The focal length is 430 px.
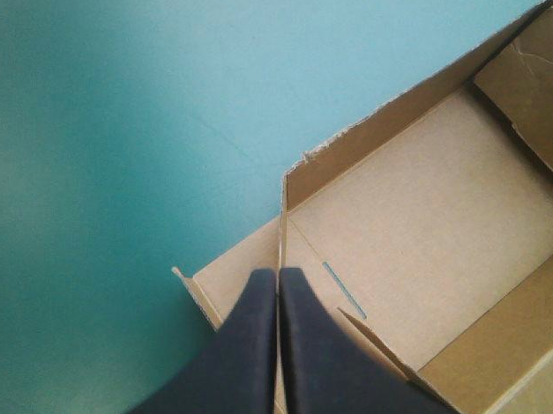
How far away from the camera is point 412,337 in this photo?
15.10 inches

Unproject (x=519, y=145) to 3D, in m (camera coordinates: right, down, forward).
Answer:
(0.233, -0.059, 0.423)

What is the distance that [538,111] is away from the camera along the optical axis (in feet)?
1.232

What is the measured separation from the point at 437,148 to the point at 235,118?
7.76 inches

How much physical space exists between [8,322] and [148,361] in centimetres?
12.7

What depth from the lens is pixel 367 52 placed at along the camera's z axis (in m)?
0.449

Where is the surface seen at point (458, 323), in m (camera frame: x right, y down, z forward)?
(0.157, 0.101, 0.387)

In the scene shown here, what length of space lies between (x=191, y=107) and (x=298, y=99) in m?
0.107

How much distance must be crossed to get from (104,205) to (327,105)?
0.236 meters

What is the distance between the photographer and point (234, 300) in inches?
15.28

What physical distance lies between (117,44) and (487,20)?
389 mm

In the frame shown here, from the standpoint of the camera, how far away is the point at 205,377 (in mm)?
71

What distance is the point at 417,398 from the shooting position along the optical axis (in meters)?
0.063

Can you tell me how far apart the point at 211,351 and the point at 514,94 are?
1.307ft

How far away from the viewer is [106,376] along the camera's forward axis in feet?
1.234

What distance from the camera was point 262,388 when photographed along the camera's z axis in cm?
6.8

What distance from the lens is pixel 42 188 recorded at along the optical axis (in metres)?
0.412

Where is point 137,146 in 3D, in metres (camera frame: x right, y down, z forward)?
(-0.136, -0.059, 0.422)
